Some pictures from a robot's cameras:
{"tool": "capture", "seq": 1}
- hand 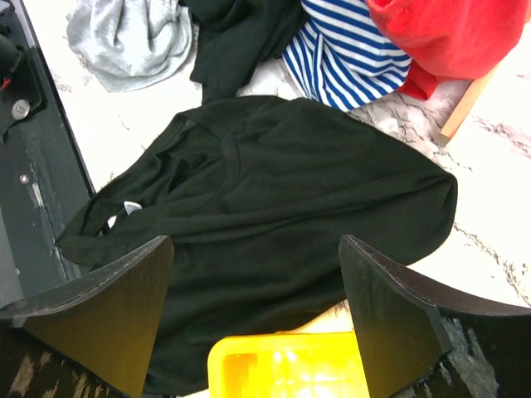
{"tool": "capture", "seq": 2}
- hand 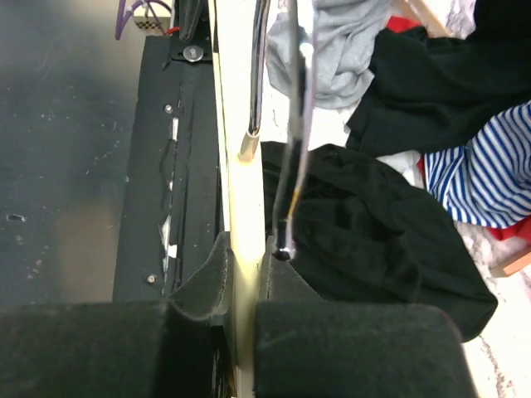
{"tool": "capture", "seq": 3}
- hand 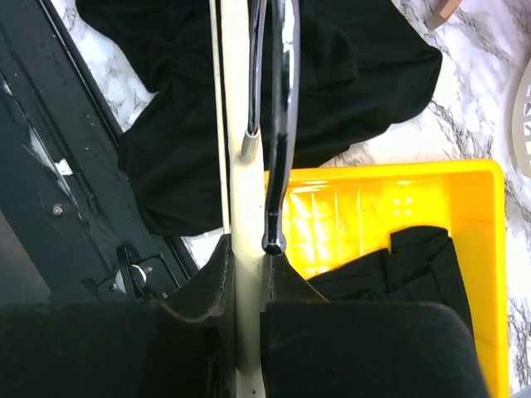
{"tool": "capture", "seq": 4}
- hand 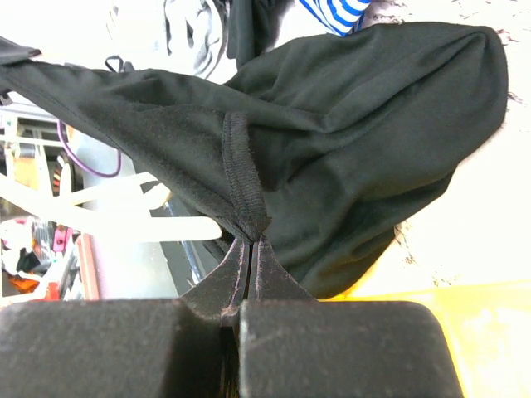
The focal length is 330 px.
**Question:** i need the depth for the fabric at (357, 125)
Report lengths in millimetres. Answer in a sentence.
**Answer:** The fabric at (357, 125) appears at a camera distance of 236 millimeters.

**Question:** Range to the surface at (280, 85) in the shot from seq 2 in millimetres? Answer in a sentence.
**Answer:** The distance from the camera to the surface at (280, 85) in the shot from seq 2 is 488 millimeters.

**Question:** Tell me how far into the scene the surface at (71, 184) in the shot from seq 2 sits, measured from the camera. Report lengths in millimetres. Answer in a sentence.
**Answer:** The surface at (71, 184) in the shot from seq 2 is at a depth of 433 millimeters.

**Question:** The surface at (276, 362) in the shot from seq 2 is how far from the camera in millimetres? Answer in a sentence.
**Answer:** The camera depth at the surface at (276, 362) in the shot from seq 2 is 30 millimeters.

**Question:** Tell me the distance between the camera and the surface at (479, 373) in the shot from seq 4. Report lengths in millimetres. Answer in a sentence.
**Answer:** The z-distance from the camera to the surface at (479, 373) in the shot from seq 4 is 205 millimeters.

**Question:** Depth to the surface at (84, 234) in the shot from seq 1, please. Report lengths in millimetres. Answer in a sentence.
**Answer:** The range from the camera to the surface at (84, 234) in the shot from seq 1 is 374 millimeters.

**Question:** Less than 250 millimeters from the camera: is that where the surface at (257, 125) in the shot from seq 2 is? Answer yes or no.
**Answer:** yes

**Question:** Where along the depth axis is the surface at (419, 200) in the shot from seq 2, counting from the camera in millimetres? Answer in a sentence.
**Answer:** From the lens, the surface at (419, 200) in the shot from seq 2 is about 410 millimeters away.

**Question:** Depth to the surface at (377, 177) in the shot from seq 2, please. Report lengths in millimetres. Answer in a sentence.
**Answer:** The surface at (377, 177) in the shot from seq 2 is at a depth of 401 millimeters.

